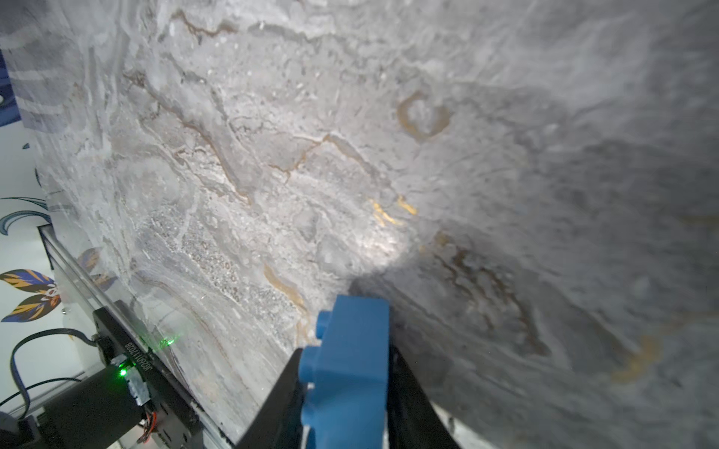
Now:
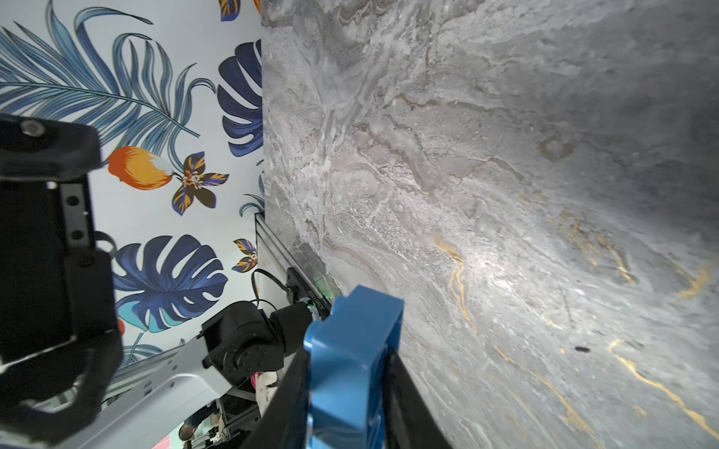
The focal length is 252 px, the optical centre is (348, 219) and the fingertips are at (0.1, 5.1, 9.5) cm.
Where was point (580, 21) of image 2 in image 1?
out of view
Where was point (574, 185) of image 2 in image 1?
[454, 187]
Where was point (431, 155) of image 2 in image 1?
[241, 130]
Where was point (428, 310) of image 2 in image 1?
[275, 376]
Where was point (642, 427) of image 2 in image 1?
out of view
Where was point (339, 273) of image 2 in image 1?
[161, 319]
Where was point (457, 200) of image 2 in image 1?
[287, 211]
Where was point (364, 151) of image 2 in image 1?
[149, 123]
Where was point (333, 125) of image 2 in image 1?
[98, 75]
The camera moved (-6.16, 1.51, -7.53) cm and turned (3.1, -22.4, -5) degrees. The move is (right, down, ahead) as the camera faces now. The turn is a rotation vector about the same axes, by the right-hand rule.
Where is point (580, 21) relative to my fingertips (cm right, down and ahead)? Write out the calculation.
Same point in image 1: out of view, so can't triangulate
Depth by eye ≈ 11.8 cm
Right of the camera ≈ 10.9 cm
Down from the camera ≈ -8.7 cm
From the fingertips = (right, down, depth) − fingertips = (10.9, -8.7, 11.8) − (0.1, 5.1, 9.5) = (10.8, -13.8, 2.3) cm
Between the fingers? no
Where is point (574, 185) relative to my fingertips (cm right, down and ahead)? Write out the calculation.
Same point in image 1: (454, 187)
Lens distortion: small
Without the rotation = (454, 187) rotated by (-3.1, 22.4, 5) degrees = (604, 211)
Parallax in x = 604 − 574 = 30 px
Pixels from centre = 604 − 348 = 256 px
Depth = (focal length × move right − pixels from centre × move ahead) / parallax = (252 × (-6.16) − 256 × (-7.53)) / 30 = (-1552.32 − (-1927.68)) / 30 = 375.36 / 30 = 12.5 cm
Right of the camera = (x − centre x) × depth / focal length = (574 − 348) × 12.5 / 252 = 11.2 cm
Down from the camera = (y − centre y) × depth / focal length = (185 − 219) × 12.5 / 252 = -1.7 cm
From the fingertips = (right, down, depth) − fingertips = (11.2, -1.7, 12.5) − (0.1, 5.1, 9.5) = (11.1, -6.8, 3.0) cm
Between the fingers? no
